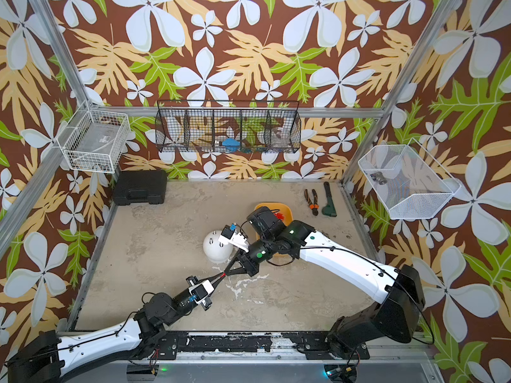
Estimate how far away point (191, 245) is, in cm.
99.5
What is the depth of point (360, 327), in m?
0.553
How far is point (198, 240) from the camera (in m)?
1.012
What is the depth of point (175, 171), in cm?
123.3
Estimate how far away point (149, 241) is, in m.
1.007
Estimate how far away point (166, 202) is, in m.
1.145
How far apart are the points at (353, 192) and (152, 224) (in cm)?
102.1
